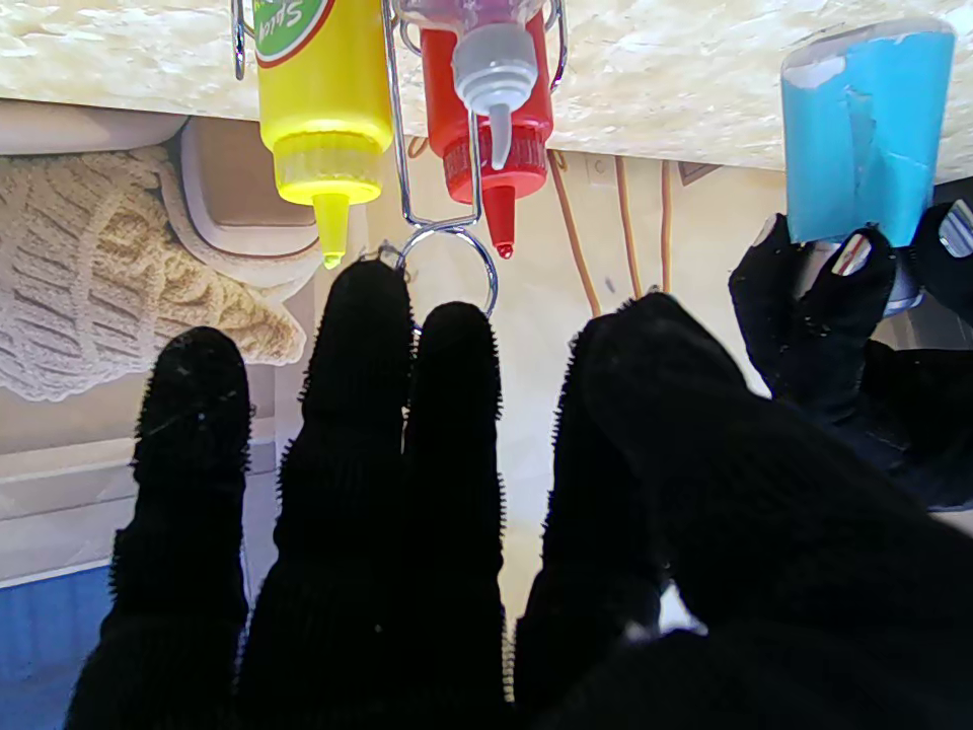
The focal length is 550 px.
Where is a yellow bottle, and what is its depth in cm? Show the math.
Pixel: (319, 37)
Opposite edges: (262, 136), (391, 127)
Apparent size = √((391 − 262)² + (136 − 127)²) = 129 px
Actual size ≈ 4.4 cm
Distance = focal length × actual size ÷ apparent size = 550 × 4.4 ÷ 129 = 18.8 cm
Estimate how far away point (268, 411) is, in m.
0.41
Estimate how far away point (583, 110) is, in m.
0.48
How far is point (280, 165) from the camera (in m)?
0.19
